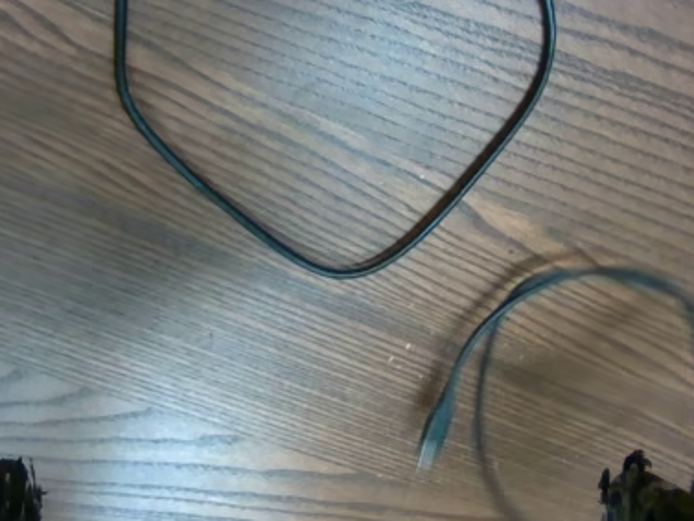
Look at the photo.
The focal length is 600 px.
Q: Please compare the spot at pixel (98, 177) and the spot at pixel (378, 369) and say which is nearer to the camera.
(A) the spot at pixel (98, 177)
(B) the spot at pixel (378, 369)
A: (A) the spot at pixel (98, 177)
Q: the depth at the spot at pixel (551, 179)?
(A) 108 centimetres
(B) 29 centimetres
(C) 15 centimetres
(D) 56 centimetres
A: (B) 29 centimetres
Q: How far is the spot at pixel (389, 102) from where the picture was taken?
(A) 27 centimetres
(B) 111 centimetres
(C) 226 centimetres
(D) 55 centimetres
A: (A) 27 centimetres
